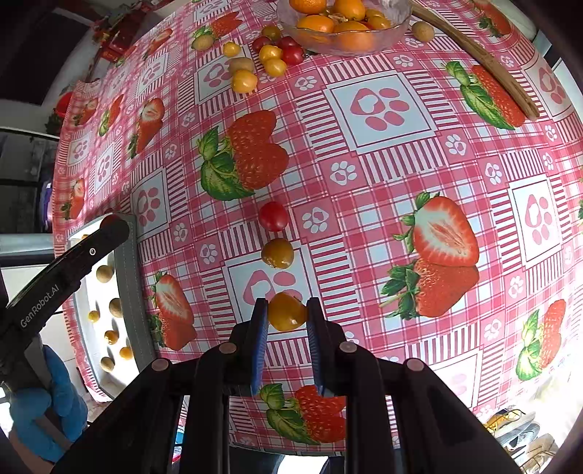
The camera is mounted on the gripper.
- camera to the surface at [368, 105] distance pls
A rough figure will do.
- About 14 centimeters.
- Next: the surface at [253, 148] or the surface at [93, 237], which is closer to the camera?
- The surface at [93, 237].
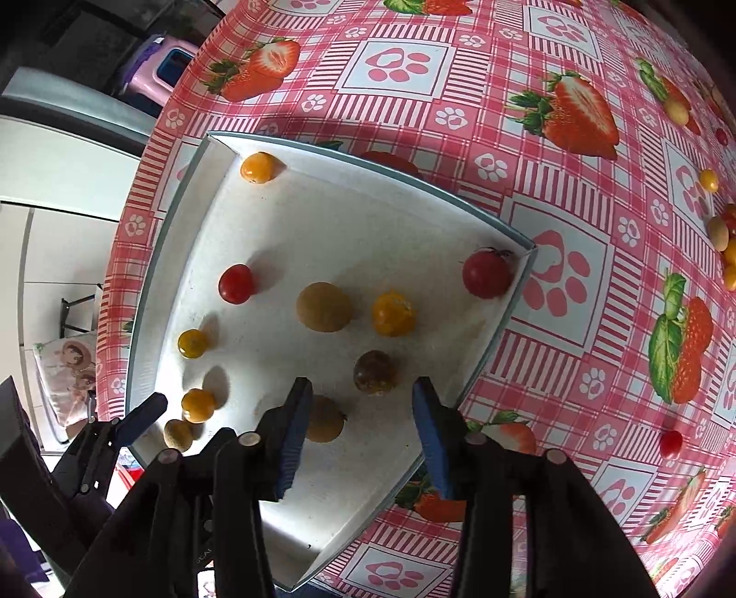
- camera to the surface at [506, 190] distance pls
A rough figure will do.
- About 13 centimeters.
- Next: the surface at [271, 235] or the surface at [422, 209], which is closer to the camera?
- The surface at [422, 209].
